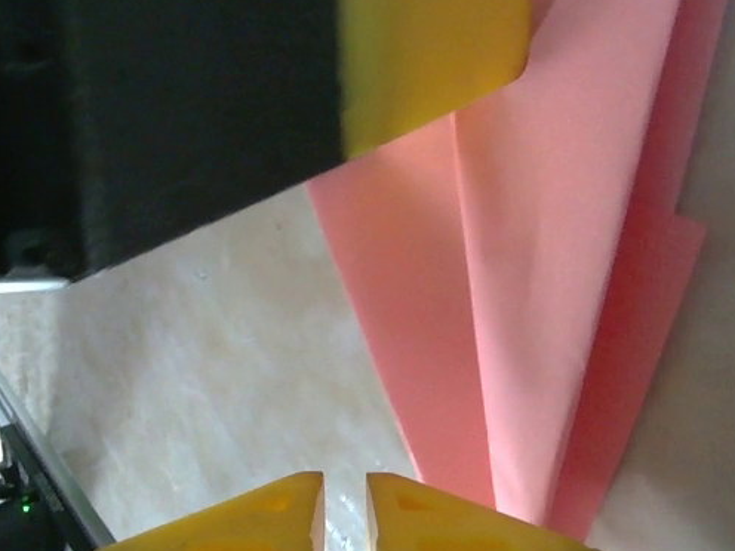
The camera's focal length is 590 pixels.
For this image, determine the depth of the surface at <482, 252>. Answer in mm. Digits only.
114
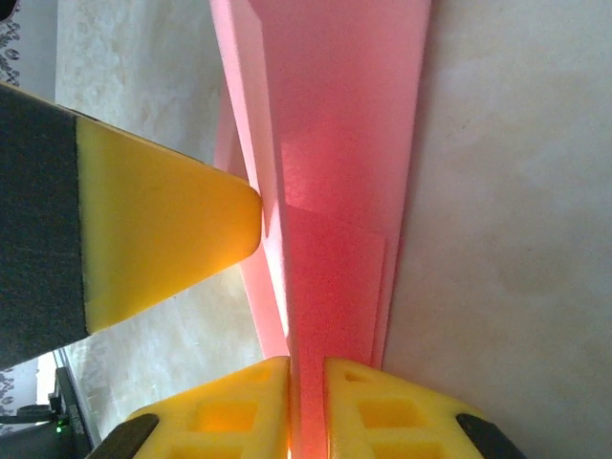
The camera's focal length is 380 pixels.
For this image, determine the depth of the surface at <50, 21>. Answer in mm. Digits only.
506
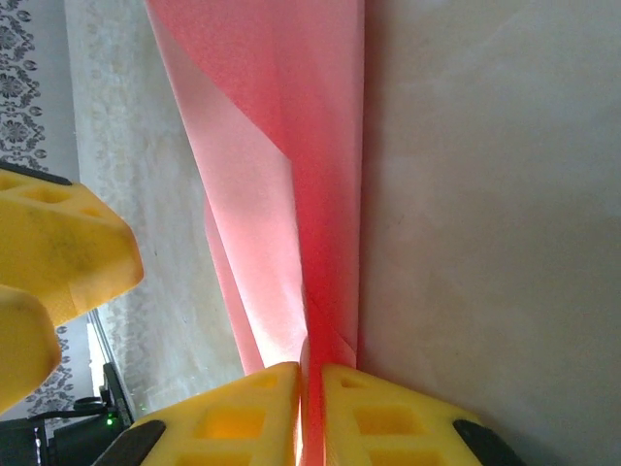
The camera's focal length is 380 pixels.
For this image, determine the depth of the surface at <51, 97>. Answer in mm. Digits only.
534
